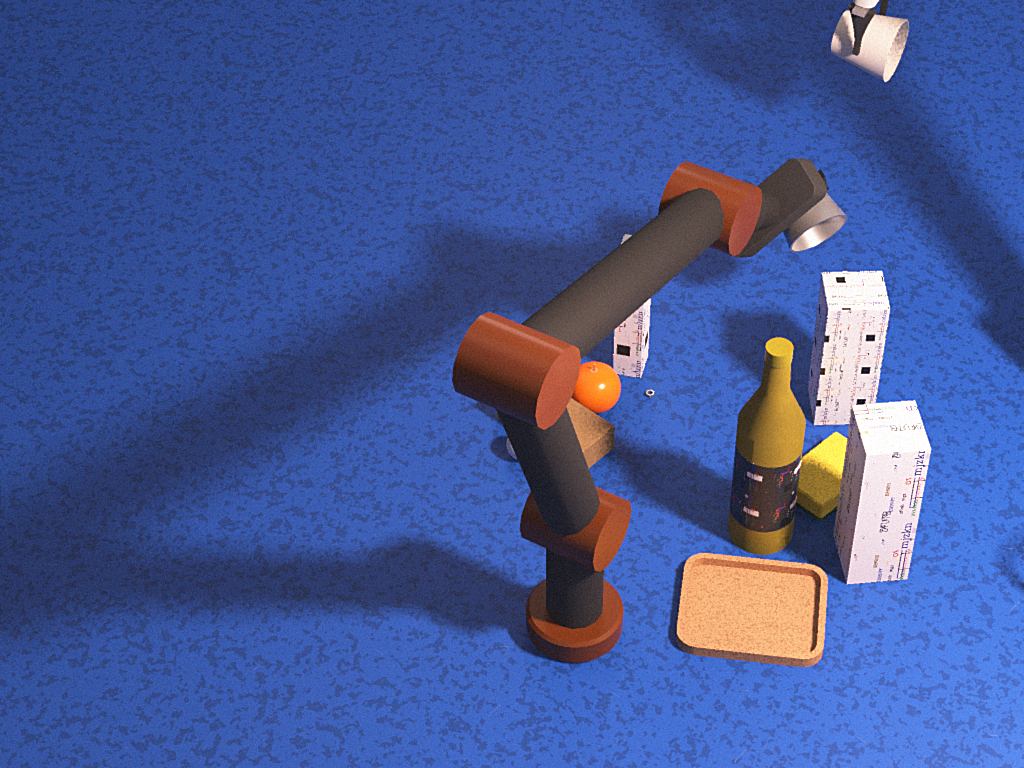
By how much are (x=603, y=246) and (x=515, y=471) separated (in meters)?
0.429

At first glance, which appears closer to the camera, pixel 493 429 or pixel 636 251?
pixel 636 251

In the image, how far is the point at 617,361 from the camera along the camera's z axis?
8.845ft

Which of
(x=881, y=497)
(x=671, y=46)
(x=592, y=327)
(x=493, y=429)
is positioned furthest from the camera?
(x=671, y=46)

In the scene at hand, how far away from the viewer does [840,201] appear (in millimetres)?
2946

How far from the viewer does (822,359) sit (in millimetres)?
2564

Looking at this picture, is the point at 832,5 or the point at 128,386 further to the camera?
the point at 832,5

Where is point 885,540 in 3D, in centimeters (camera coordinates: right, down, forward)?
(42.2, 17.7, 241.4)

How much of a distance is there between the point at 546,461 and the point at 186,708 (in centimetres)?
54.5

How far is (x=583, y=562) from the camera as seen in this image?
2.270 meters

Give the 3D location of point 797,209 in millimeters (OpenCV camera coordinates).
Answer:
(335, -205, 2504)

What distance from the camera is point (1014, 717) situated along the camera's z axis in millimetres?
2329

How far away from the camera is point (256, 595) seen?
8.083 ft

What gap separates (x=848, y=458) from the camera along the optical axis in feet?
7.877

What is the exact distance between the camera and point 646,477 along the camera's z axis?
2.586m

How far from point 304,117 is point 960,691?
1.305 m

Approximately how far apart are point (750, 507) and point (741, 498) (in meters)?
0.014
